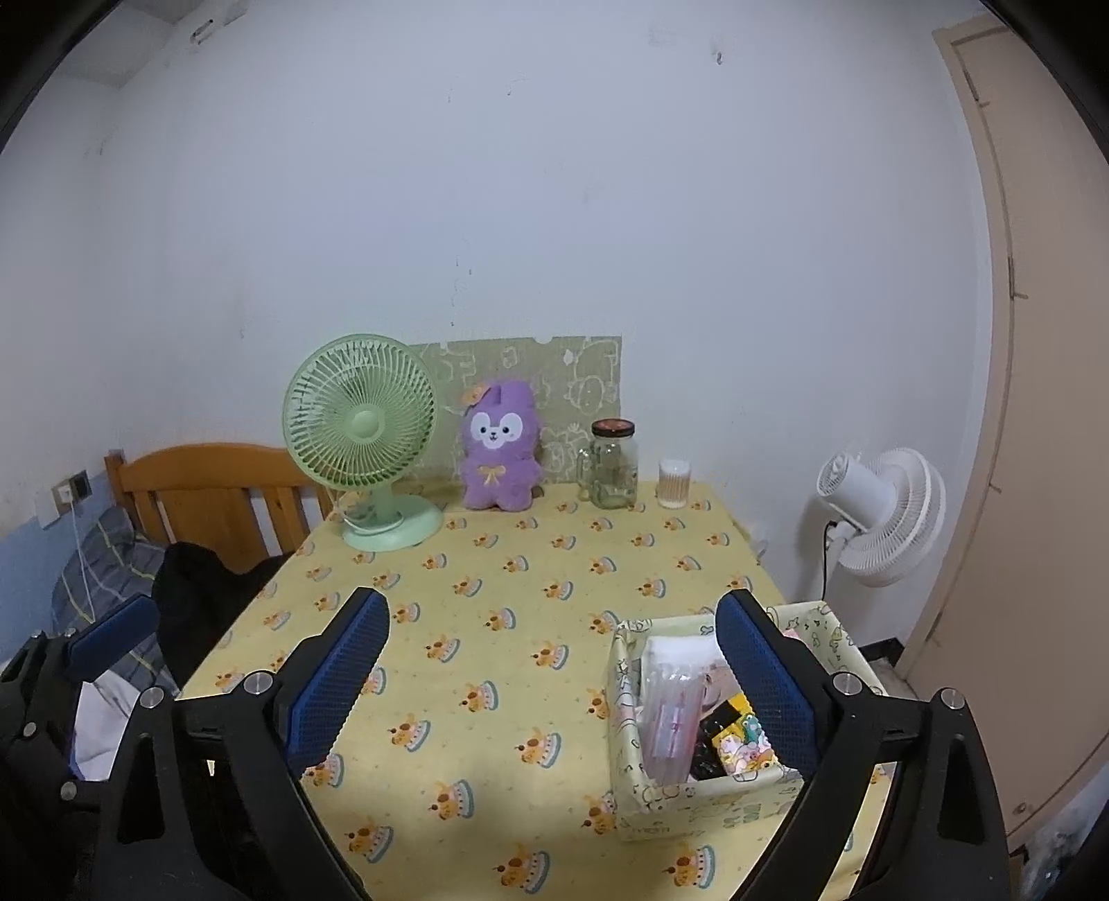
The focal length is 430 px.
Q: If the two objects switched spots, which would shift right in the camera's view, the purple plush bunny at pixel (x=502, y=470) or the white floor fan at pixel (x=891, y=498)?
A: The purple plush bunny.
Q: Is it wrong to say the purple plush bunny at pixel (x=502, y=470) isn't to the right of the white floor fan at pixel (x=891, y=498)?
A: No.
